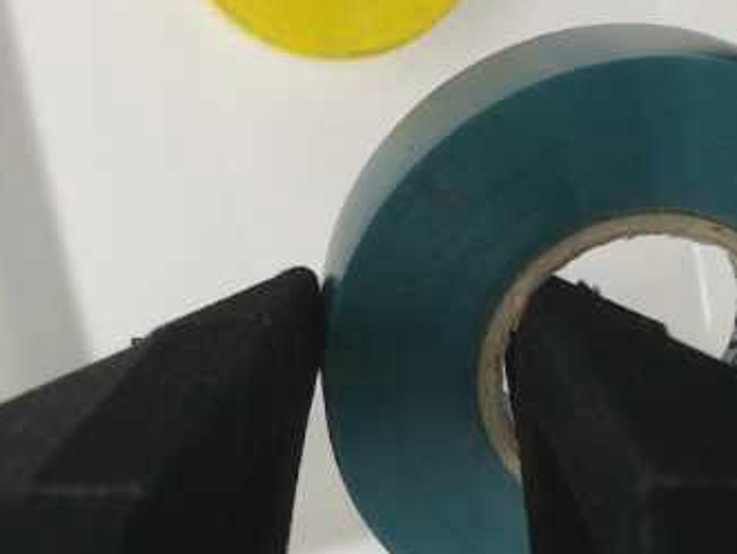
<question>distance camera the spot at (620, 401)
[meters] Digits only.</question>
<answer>0.107</answer>
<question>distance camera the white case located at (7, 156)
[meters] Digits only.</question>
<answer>0.343</answer>
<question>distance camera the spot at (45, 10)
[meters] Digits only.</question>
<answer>0.340</answer>
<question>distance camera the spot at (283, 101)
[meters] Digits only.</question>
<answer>0.353</answer>
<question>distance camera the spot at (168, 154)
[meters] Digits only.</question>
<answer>0.350</answer>
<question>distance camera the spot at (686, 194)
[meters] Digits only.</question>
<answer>0.140</answer>
